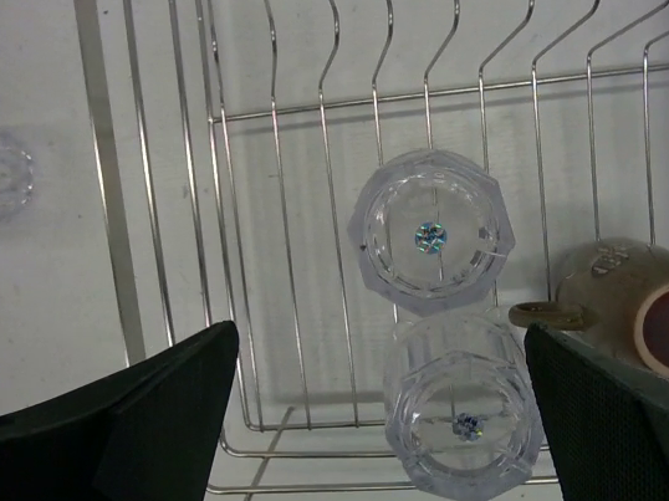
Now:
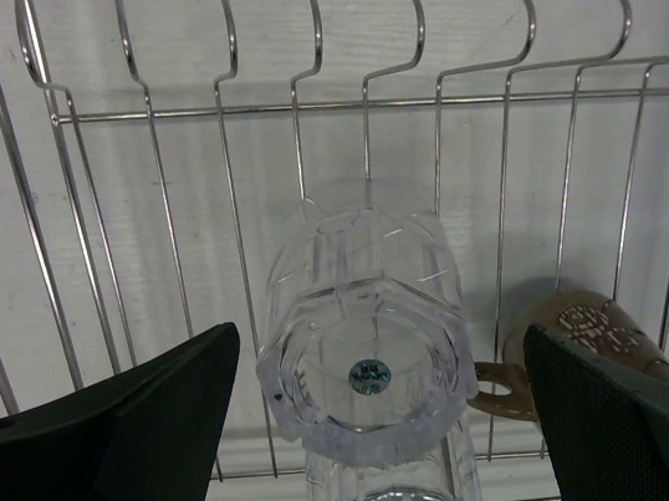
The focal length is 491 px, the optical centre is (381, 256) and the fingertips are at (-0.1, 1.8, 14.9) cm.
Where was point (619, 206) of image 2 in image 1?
[644, 170]
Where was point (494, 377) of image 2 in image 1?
[546, 310]
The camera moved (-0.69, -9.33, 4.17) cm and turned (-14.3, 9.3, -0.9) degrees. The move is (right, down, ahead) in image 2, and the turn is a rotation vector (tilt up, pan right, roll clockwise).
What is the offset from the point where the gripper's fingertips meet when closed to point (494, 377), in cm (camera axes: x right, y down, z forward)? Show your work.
Same point in image 1: (546, 310)
Lens distortion: small
Without the rotation = (546, 310) rotated by (14.3, -9.3, 0.9) degrees = (461, 189)
Shift in y = 189 − 377 = -188 px
Pixels from centre = 189 − 256 = -67 px
Depth = (focal length × move down − pixels from centre × move ahead) ÷ shift = (491 × (-9.33) − (-67) × 4.17) ÷ (-188) = (-4581.03 − (-279.39)) ÷ (-188) = -4301.64 ÷ (-188) = 22.9 cm
Right of the camera = (x − centre x) × depth ÷ focal length = (494 − 381) × 22.9 ÷ 491 = 5.3 cm
Down from the camera = (y − centre y) × depth ÷ focal length = (377 − 256) × 22.9 ÷ 491 = 5.6 cm
Offset = (right, down, depth) − fingertips = (5.3, 5.6, 22.9) − (-0.1, 1.8, 14.9) = (5.4, 3.8, 8.0) cm
Between the fingers? no
